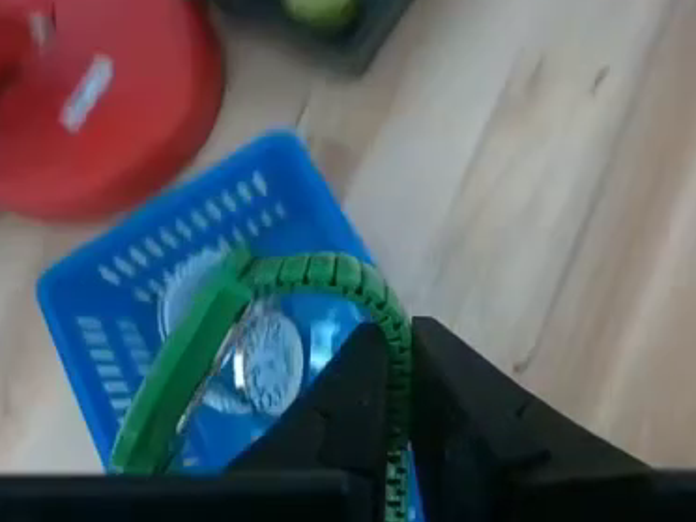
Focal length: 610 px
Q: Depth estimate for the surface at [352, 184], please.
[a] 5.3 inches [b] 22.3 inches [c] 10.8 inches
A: [c] 10.8 inches
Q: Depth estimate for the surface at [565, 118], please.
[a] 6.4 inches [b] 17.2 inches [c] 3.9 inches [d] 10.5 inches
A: [d] 10.5 inches
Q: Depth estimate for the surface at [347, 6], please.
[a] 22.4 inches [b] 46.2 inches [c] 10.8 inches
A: [c] 10.8 inches
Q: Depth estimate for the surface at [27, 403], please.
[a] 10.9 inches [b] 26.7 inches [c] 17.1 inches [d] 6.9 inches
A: [a] 10.9 inches
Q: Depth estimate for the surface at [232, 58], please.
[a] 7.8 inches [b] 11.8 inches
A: [b] 11.8 inches
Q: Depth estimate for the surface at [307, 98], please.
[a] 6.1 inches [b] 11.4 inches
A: [b] 11.4 inches
